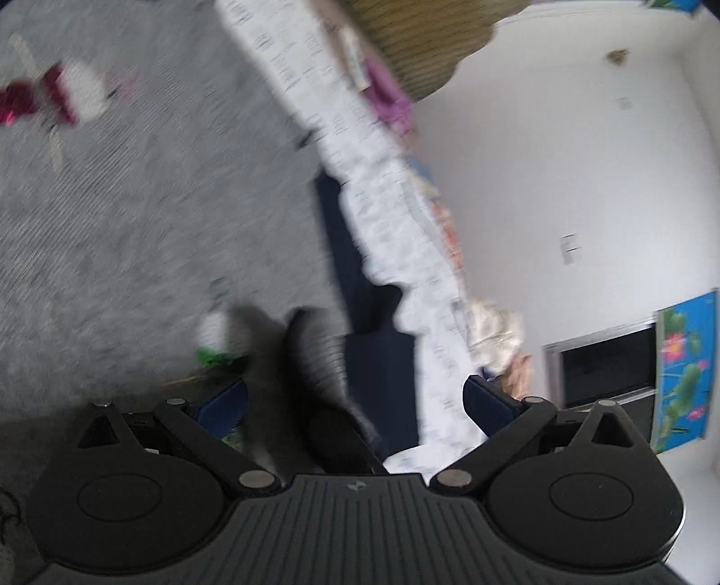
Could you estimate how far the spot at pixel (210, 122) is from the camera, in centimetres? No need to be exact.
About 15 centimetres.
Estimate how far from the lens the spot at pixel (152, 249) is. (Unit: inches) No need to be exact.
About 4 inches.
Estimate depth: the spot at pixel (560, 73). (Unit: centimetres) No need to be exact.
About 137 centimetres.
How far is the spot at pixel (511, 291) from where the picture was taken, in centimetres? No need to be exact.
About 182 centimetres.
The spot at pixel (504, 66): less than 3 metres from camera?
Yes.
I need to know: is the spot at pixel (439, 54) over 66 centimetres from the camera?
Yes.
